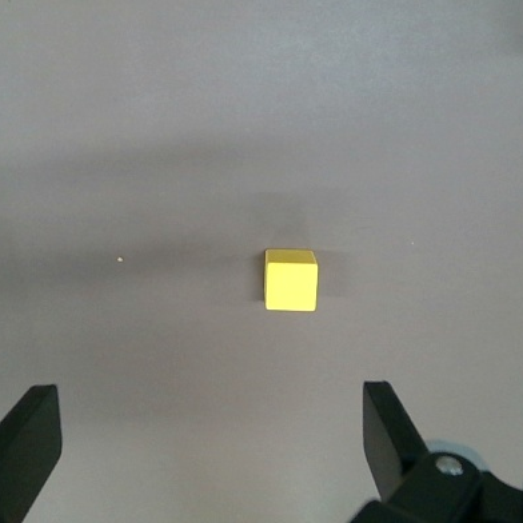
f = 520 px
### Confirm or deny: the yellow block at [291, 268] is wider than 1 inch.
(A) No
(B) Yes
B

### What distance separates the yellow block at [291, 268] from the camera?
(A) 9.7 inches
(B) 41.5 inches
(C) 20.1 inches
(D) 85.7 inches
C

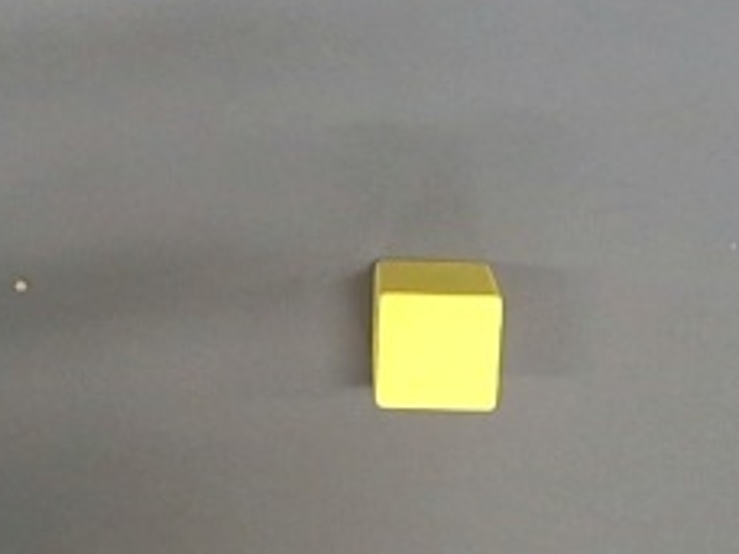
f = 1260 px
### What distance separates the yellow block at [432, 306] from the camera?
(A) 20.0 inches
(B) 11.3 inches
A

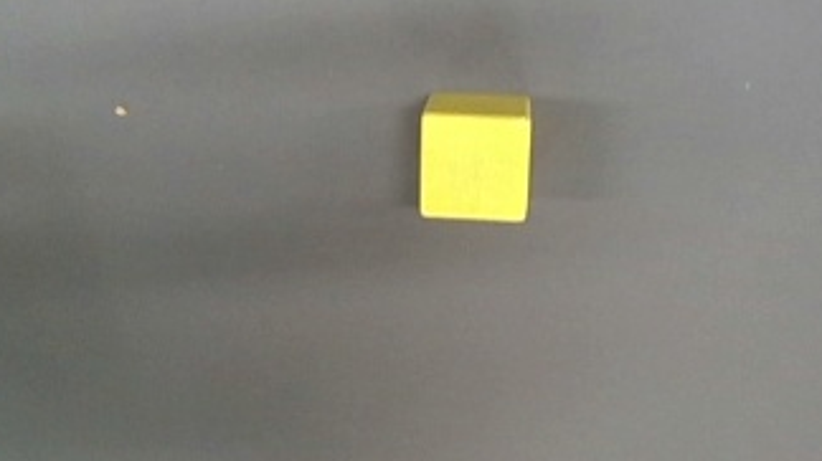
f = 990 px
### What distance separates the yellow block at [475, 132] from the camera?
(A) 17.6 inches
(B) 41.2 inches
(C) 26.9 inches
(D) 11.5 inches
A

